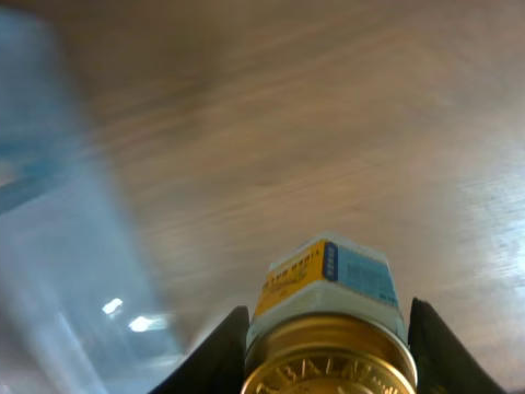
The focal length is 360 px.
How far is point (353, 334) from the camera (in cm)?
7.2
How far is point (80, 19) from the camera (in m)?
0.235
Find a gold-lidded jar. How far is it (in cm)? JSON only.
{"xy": [327, 351], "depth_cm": 6.9}
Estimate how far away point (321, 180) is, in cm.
25.3
